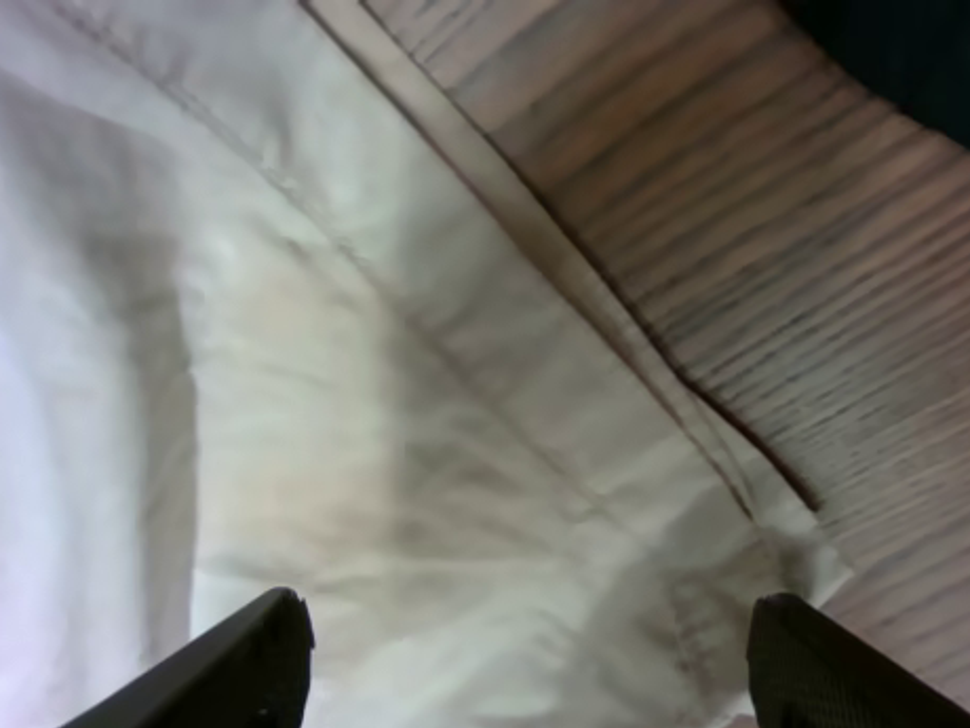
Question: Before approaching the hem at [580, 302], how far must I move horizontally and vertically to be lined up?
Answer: The horizontal and vertical correction to target the hem at [580, 302] is 1.2 centimetres right and 2.1 centimetres up.

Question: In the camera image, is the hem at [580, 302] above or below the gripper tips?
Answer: In the camera image, the hem at [580, 302] is above the gripper tips.

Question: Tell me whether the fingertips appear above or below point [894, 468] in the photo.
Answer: In the photo, the fingertips are below point [894, 468].

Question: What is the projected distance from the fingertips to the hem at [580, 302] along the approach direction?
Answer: Along where the gripper points, the separation between its tips and the hem at [580, 302] is 7.9 centimetres.

